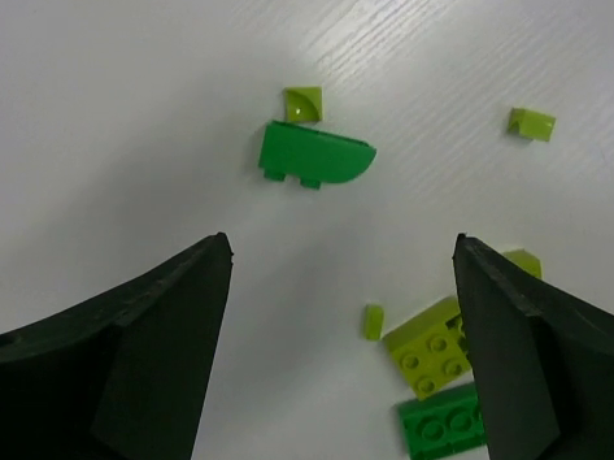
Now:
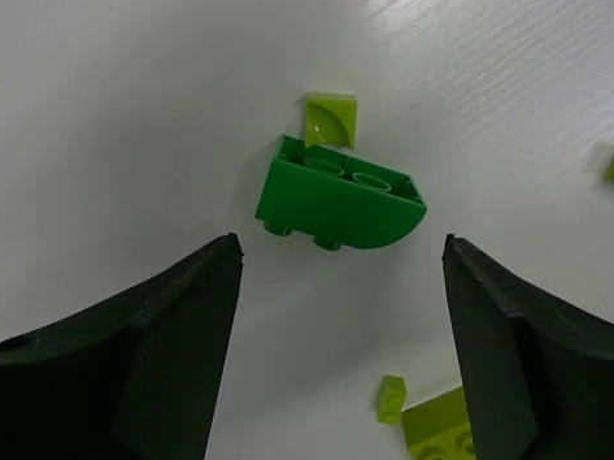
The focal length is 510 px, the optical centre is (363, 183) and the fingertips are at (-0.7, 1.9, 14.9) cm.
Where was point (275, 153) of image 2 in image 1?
[268, 124]
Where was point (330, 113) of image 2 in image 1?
[303, 96]
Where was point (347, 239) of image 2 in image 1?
[325, 177]
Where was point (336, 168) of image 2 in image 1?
[312, 132]
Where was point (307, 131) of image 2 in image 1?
[288, 112]
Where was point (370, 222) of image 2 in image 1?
[340, 163]
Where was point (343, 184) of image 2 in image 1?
[319, 138]
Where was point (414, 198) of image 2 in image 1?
[368, 146]
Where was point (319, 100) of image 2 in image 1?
[295, 89]
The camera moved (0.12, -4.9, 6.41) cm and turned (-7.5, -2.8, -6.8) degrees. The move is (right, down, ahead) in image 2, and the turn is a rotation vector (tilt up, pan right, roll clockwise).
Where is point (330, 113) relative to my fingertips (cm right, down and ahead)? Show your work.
Same point in image 1: (303, 96)
Lens distortion: small
Without the rotation = (303, 96) rotated by (7.5, 2.8, 6.8) degrees = (342, 21)
Parallax in y = 21 - 113 = -92 px
Pixels from centre = 21 - 183 = -162 px
Depth = (focal length * move down - pixels from centre * move ahead) / parallax = (510 * (-4.9) - (-162) * 6.41) / (-92) = (-2499 - (-1038.42)) / (-92) = -1460.58 / (-92) = 15.9 cm
Right of the camera = (x - centre x) * depth / focal length = (330 - 363) * 15.9 / 510 = -1.0 cm
Down from the camera = (y - centre y) * depth / focal length = (113 - 183) * 15.9 / 510 = -2.2 cm
From the fingertips = (right, down, depth) - fingertips = (-1.0, -2.2, 15.9) - (-0.7, 1.9, 14.9) = (-0.3, -4.1, 1.0) cm
Would closing now pinch that exact spot? no
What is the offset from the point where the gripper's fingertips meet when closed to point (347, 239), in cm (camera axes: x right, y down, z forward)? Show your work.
Same point in image 1: (325, 177)
Lens distortion: small
Without the rotation = (325, 177) rotated by (7.5, 2.8, 6.8) degrees = (355, 107)
Parallax in y = 107 - 239 = -132 px
Pixels from centre = 107 - 183 = -76 px
Depth = (focal length * move down - pixels from centre * move ahead) / parallax = (510 * (-4.9) - (-76) * 6.41) / (-132) = (-2499 - (-487.16)) / (-132) = -2011.84 / (-132) = 15.2 cm
Right of the camera = (x - centre x) * depth / focal length = (347 - 363) * 15.2 / 510 = -0.5 cm
Down from the camera = (y - centre y) * depth / focal length = (239 - 183) * 15.2 / 510 = 1.7 cm
From the fingertips = (right, down, depth) - fingertips = (-0.5, 1.7, 15.2) - (-0.7, 1.9, 14.9) = (0.2, -0.2, 0.3) cm
Would closing now pinch that exact spot? yes
